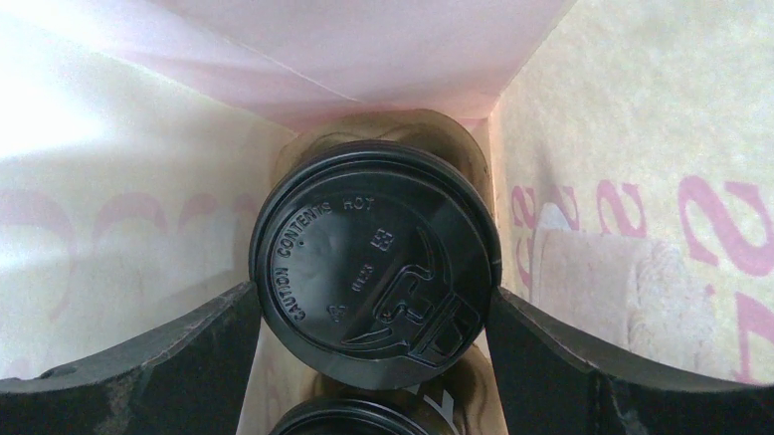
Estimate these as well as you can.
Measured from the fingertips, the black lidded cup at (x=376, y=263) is 1.5 centimetres away.
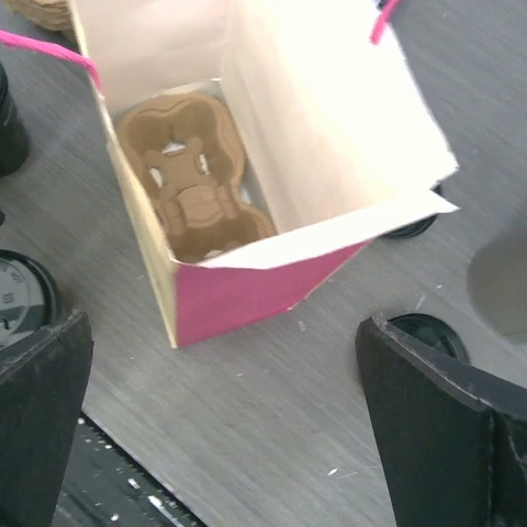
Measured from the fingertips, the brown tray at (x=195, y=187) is 28.9 centimetres away.
